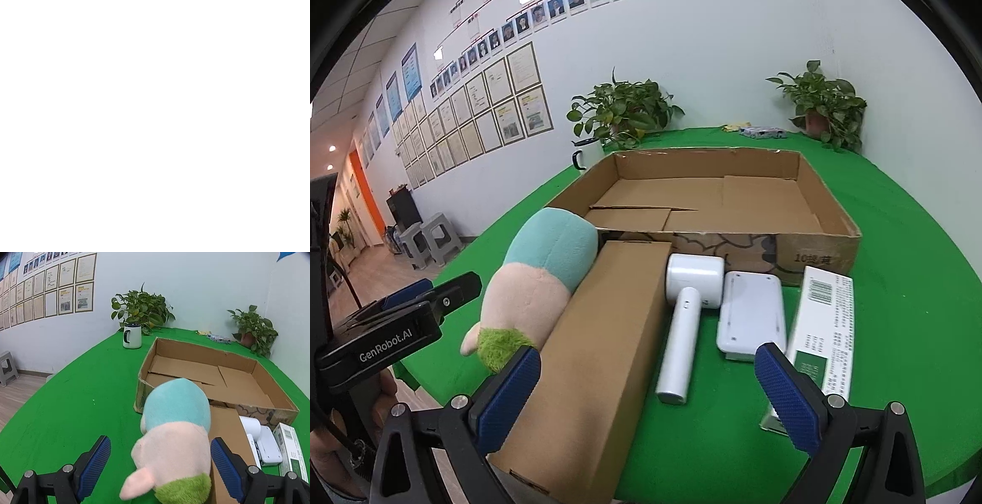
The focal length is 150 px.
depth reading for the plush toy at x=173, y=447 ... 13.5 centimetres
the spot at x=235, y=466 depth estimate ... 6.5 centimetres
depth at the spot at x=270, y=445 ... 22.3 centimetres
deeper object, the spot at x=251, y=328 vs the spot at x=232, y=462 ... the spot at x=251, y=328
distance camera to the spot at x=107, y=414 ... 30.5 centimetres
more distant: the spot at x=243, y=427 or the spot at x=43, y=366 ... the spot at x=43, y=366
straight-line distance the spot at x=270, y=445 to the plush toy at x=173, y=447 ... 25.1 centimetres
